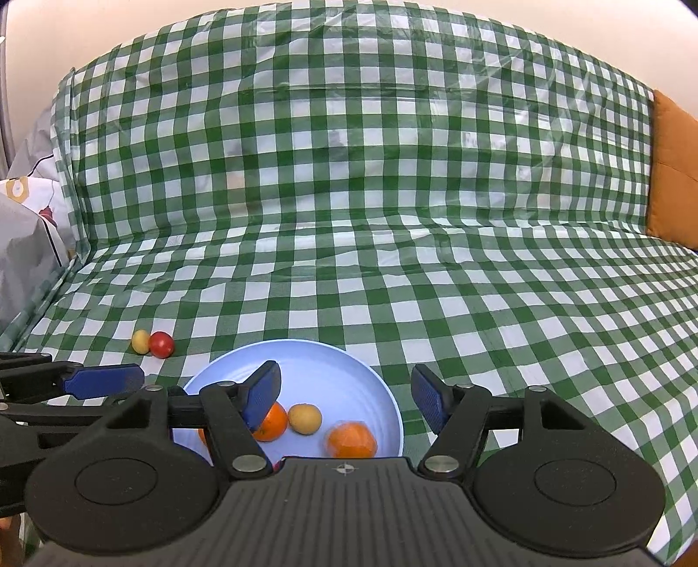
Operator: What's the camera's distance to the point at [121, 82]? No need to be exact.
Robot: 42 centimeters
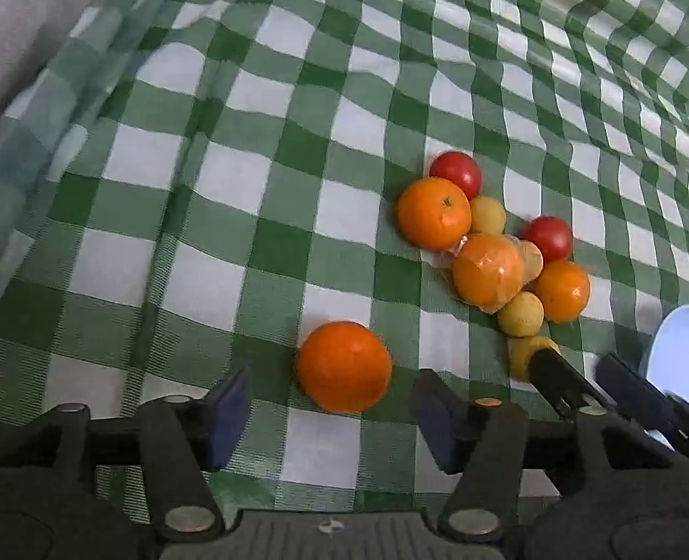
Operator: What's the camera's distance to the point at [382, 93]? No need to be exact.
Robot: 29 centimeters
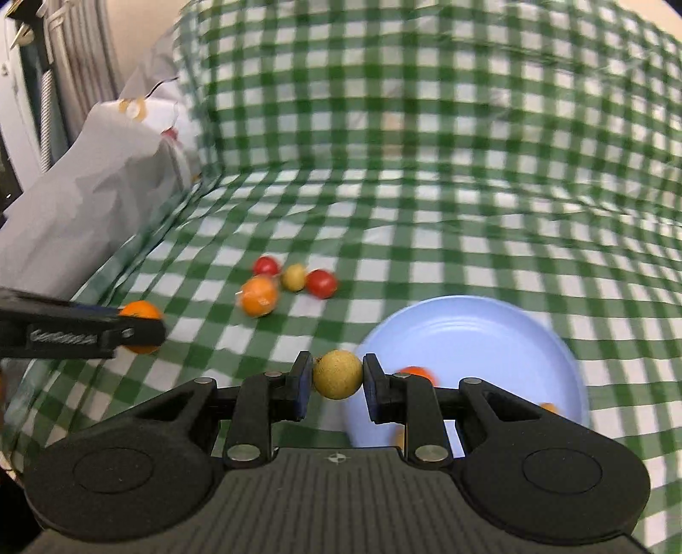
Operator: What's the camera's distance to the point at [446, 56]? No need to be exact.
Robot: 40 centimeters
